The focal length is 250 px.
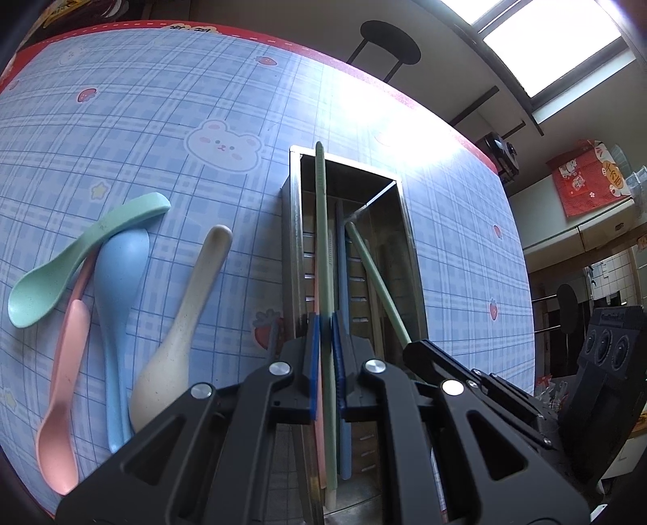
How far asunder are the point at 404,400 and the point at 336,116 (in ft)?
0.911

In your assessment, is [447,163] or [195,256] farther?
[447,163]

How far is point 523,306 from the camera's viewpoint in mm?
338

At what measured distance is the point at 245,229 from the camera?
165 mm

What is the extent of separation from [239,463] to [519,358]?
0.442 meters

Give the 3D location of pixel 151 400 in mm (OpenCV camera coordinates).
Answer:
(-92, 75, 94)

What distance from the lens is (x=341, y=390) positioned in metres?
0.072

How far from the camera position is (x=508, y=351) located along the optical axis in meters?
0.279

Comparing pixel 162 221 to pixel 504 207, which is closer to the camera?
pixel 162 221

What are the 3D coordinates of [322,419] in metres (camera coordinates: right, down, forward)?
(-0.001, 0.083, 0.110)

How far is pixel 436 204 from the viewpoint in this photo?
0.919ft

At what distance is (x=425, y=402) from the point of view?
6.5cm

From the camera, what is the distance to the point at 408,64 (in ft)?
2.194

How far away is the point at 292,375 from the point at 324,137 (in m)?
0.222

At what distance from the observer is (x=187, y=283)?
0.138 metres

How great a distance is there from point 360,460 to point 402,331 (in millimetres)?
110

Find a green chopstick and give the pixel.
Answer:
[323,226]

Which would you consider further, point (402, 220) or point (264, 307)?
point (402, 220)
